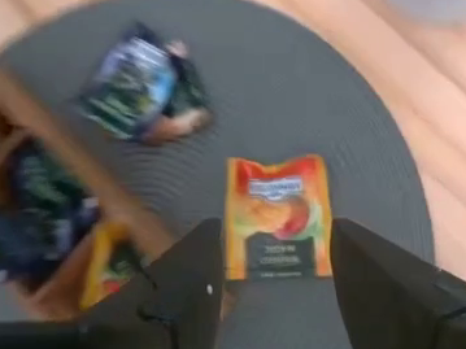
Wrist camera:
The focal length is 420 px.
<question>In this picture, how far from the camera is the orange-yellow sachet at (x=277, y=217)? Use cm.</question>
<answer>About 26.2 cm</answer>
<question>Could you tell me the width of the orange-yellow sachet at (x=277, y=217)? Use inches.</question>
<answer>About 2.6 in</answer>
